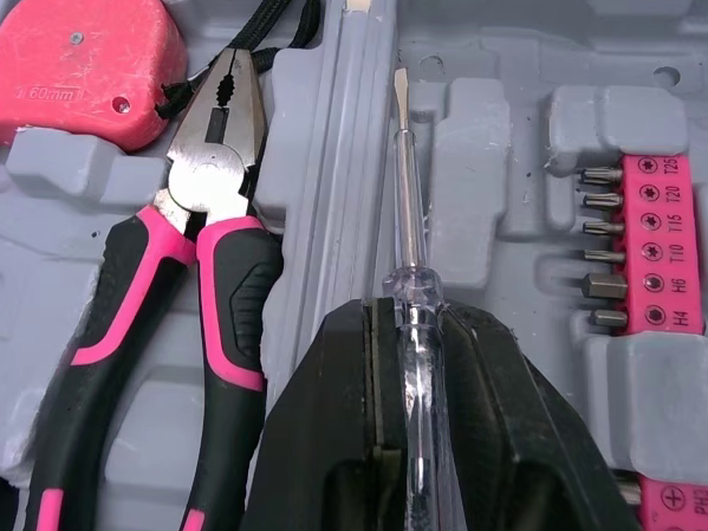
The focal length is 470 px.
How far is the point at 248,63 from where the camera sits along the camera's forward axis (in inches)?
5.41

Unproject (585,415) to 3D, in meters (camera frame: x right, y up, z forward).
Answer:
(0.052, -0.034, 0.103)

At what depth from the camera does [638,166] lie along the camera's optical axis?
11.4 cm

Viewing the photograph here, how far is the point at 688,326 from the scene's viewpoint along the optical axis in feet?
0.335

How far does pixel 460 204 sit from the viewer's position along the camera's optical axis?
0.117m

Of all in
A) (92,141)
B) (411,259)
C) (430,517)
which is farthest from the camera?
(92,141)

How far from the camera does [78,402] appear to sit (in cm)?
11.1

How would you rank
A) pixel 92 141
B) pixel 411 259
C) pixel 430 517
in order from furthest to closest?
1. pixel 92 141
2. pixel 411 259
3. pixel 430 517

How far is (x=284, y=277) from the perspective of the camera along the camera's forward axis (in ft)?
0.383

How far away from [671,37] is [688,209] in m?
0.059

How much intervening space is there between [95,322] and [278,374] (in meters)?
0.049

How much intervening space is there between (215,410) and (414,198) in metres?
0.069

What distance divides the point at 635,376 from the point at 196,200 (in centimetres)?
11.4

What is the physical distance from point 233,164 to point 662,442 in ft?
0.397

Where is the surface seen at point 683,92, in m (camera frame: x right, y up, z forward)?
(0.093, 0.049, 0.128)

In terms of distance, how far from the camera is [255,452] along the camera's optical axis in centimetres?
10.5

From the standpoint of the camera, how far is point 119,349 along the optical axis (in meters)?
0.115

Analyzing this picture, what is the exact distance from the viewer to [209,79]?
0.137 metres

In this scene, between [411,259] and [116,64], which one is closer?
[411,259]

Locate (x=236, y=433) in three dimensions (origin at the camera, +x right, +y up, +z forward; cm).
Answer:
(-2.7, -3.8, 10.6)

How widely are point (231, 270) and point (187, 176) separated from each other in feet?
0.103

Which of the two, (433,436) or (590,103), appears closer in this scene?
(433,436)

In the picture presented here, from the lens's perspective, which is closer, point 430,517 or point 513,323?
point 430,517
